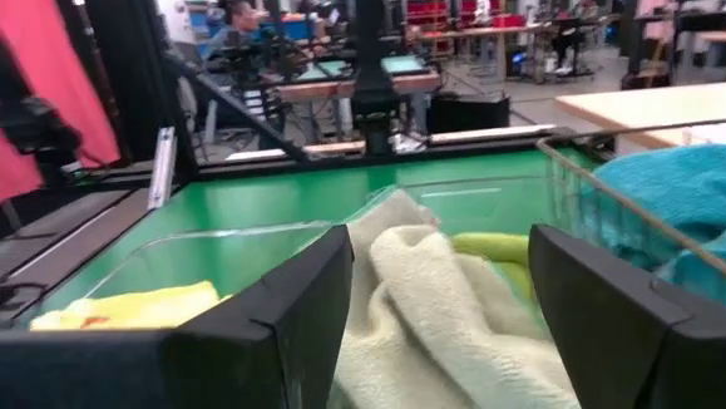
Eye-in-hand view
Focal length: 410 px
The left/right gap between the gripper fingers and the blue towel at column 717, row 188 measures 20.5 centimetres to the right.
Along where the gripper points, the separation between its tips and the blue towel at column 717, row 188 is 15.9 centimetres.
